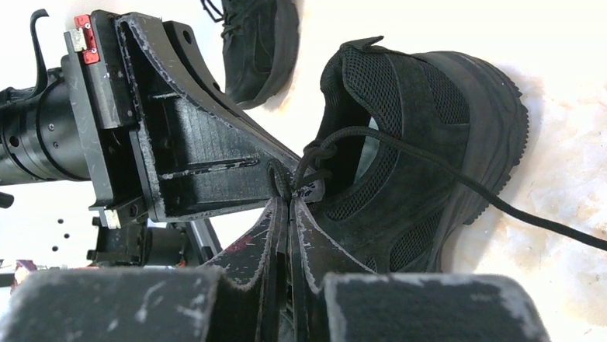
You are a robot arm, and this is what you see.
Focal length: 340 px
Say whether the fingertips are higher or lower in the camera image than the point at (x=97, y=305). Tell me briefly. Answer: The fingertips are higher in the camera image.
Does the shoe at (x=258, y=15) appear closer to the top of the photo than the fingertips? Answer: Yes.
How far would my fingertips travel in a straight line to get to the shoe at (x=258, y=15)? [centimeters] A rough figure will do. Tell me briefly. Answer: Around 31cm to the shoe at (x=258, y=15).
